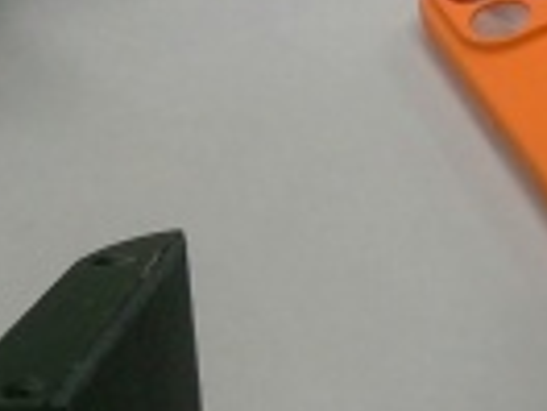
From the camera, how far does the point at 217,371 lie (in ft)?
0.710

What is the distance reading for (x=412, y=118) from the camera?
0.827 ft

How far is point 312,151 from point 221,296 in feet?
0.170

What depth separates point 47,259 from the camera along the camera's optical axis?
10.44 inches

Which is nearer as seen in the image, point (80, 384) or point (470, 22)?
point (80, 384)

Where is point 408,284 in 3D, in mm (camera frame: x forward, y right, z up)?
(214, 33, -19)

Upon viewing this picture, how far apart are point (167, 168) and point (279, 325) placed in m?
0.075

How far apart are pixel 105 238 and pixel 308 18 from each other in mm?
99

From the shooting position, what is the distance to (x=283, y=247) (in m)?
0.236

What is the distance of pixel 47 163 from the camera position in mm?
296

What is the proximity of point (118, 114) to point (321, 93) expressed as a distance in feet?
0.225

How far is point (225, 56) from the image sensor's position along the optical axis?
11.89 inches

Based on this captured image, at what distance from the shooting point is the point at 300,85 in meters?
0.279

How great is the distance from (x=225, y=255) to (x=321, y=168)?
36 mm

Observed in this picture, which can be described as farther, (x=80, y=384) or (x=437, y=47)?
(x=437, y=47)

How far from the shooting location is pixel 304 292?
22.3 centimetres

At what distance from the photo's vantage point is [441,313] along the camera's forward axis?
0.204m

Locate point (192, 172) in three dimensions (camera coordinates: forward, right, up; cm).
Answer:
(26.9, -2.2, 0.9)

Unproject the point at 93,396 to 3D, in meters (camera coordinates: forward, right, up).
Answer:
(0.078, -0.015, -0.016)
